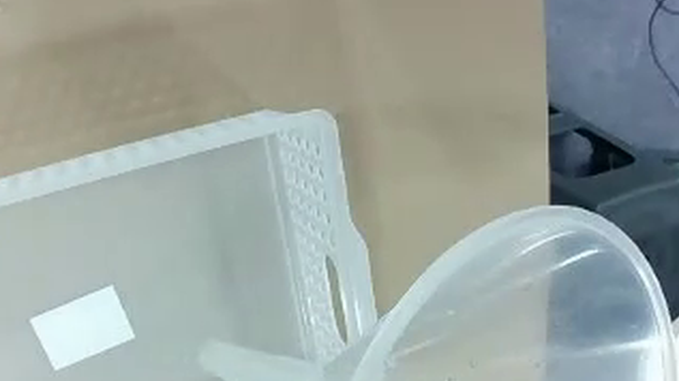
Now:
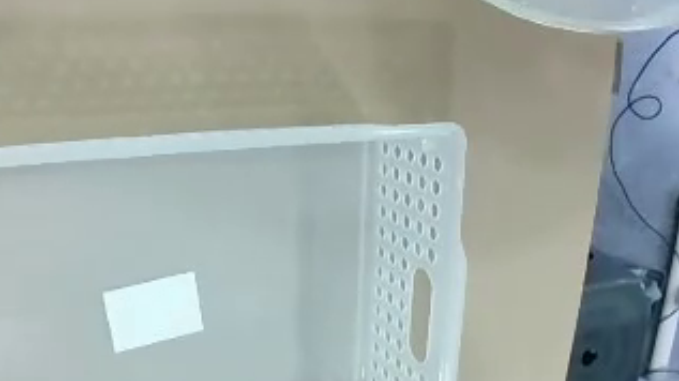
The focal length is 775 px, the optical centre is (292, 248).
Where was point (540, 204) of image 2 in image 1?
[480, 153]
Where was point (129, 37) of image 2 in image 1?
out of view
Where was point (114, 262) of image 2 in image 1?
[34, 289]
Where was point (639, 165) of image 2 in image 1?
out of view
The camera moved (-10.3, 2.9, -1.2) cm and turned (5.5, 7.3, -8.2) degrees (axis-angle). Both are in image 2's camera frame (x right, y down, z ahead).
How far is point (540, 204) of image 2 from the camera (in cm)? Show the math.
Match in image 1: (480, 153)
Lens distortion: too large to triangulate
Depth by eye ≈ 49.2 cm
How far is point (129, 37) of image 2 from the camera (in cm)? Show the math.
Match in image 1: out of view, so can't triangulate
Depth by eye ≈ 36.5 cm
